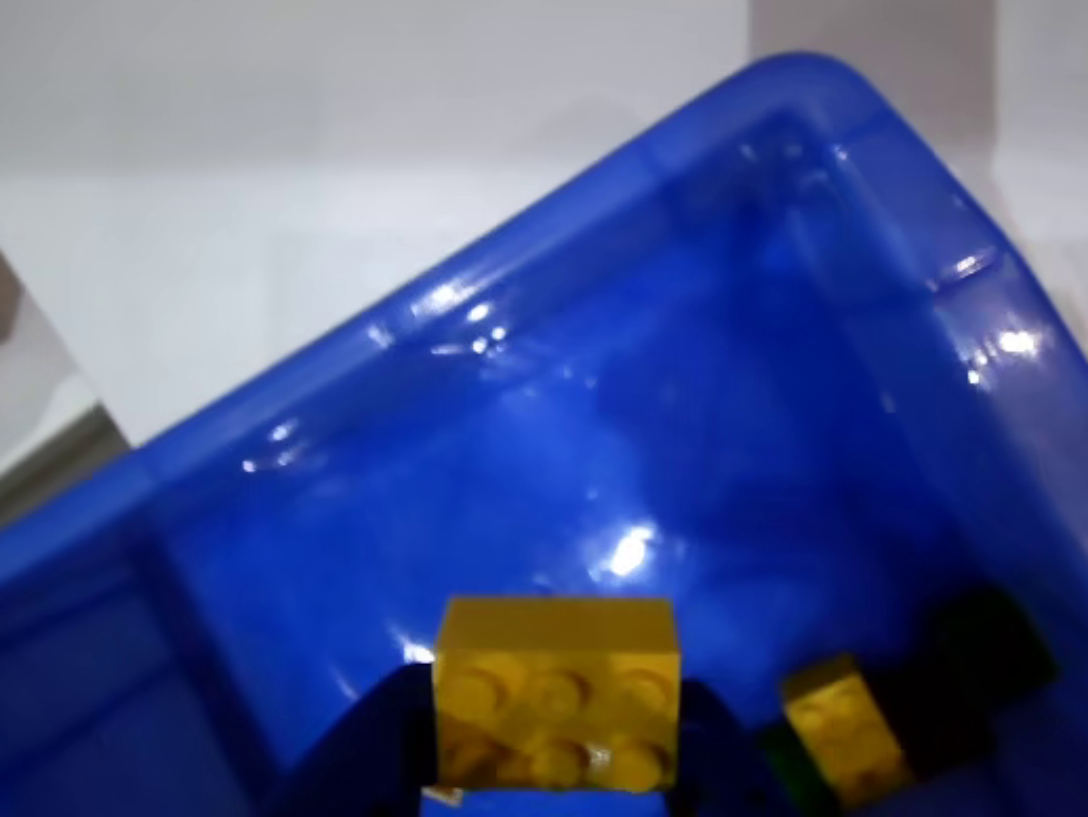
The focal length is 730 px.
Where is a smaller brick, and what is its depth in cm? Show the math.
Position in the image: (849, 721)
Endpoints: (808, 754), (882, 713)
Size in the image = √((882 - 808)² + (754 - 713)²) = 85 px
True size ≈ 1.8 cm
Depth = focal length · true size / size in the image = 730 · 1.8 / 85 = 15.5 cm
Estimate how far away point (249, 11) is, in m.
0.182
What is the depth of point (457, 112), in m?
0.175
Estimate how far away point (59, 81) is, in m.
0.192
